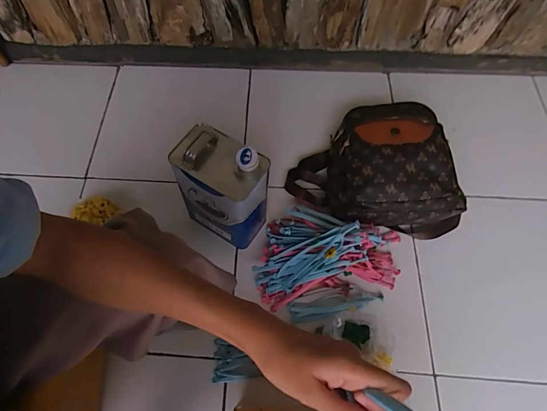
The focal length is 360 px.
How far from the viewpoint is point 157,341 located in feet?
2.27

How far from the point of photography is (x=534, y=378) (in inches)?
28.29

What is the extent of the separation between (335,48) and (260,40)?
203 mm

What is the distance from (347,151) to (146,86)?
64.8cm

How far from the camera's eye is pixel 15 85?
0.98 m

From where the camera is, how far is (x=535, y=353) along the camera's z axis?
2.444 ft

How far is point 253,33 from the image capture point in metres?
0.95

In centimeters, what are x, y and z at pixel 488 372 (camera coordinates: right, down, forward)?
(40.2, 31.5, 71.9)

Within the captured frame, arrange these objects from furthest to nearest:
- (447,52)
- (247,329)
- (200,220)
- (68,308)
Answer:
(447,52) > (200,220) > (68,308) > (247,329)

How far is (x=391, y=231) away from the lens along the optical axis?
32.66 inches

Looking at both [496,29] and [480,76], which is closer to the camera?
[496,29]

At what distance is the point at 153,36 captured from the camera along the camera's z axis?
3.092ft

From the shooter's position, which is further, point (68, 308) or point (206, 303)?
point (68, 308)

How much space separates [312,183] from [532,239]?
1.605 feet

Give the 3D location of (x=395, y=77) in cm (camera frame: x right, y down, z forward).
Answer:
(33.8, -35.9, 104.0)

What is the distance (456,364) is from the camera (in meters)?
0.72

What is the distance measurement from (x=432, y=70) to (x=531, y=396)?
31.35 inches

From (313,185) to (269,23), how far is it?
431 millimetres

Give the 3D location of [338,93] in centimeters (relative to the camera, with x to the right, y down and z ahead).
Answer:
(18.2, -32.0, 104.4)

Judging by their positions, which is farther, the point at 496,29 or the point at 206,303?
the point at 496,29

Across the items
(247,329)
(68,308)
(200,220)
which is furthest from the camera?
(200,220)

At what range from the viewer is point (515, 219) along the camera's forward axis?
2.822ft

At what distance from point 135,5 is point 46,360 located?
33.11 inches
